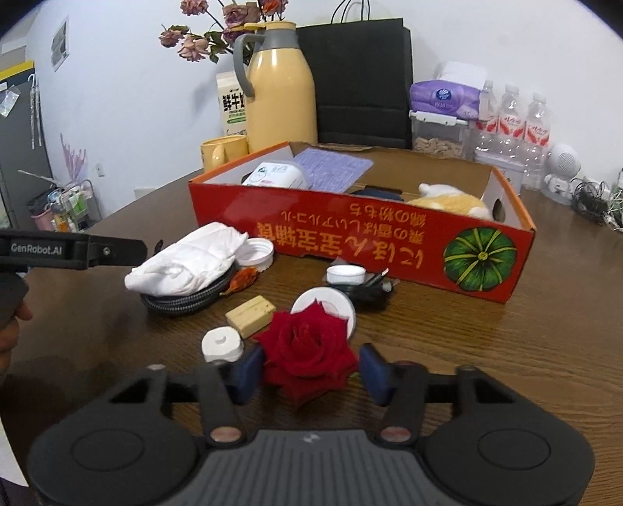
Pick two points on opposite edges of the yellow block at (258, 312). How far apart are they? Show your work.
Actual span ≈ 3.4 cm
Edge pixels: (233, 328), (273, 304)
Apparent span = √((273 - 233)² + (328 - 304)²) = 47 px
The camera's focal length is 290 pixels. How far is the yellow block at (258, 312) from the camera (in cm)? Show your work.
Depth = focal length · actual span / apparent span = 290 · 3.4 / 47 = 21.0 cm
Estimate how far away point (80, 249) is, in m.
0.127
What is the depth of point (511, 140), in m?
0.445
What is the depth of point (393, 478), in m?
0.043
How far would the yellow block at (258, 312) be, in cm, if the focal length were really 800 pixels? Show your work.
Depth = focal length · actual span / apparent span = 800 · 3.4 / 47 = 57.9 cm
